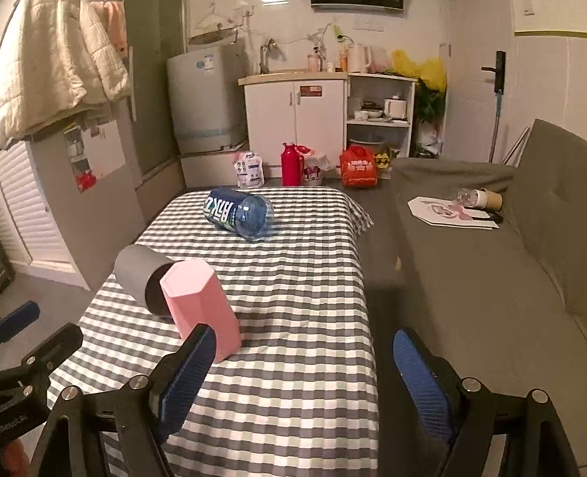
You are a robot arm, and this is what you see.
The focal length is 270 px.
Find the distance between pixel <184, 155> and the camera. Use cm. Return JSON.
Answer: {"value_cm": 193.7}
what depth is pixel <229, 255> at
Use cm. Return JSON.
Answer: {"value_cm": 40.7}
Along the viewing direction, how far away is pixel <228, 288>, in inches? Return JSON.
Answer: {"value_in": 13.6}
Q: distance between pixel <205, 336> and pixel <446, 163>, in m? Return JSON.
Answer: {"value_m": 1.128}
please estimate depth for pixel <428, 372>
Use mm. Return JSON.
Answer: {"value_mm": 74}
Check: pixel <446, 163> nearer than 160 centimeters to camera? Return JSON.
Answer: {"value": true}
